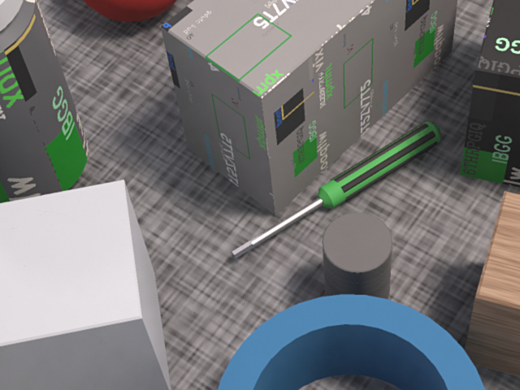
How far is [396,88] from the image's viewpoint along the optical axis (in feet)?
1.691

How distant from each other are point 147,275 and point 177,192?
74 millimetres

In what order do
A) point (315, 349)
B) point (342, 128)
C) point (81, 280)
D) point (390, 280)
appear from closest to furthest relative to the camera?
point (81, 280), point (315, 349), point (390, 280), point (342, 128)

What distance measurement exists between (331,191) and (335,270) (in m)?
0.062

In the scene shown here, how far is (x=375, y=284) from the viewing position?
0.440 meters

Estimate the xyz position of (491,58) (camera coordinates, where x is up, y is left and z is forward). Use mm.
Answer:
(57, -96, 436)

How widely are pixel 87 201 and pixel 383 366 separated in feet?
0.454

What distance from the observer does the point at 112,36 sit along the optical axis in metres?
0.566

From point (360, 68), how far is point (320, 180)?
0.202ft

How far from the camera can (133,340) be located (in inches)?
15.64

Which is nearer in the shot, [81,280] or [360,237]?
[81,280]

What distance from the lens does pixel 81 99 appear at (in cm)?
54.3

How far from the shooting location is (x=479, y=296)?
39.8cm

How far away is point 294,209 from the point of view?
0.496m

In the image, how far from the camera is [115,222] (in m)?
0.407

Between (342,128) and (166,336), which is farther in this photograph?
(342,128)

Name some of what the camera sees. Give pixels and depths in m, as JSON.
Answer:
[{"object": "cylinder", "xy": [357, 256], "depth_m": 0.431}]

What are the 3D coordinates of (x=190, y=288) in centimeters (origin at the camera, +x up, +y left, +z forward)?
(-4.2, 3.2, 47.7)
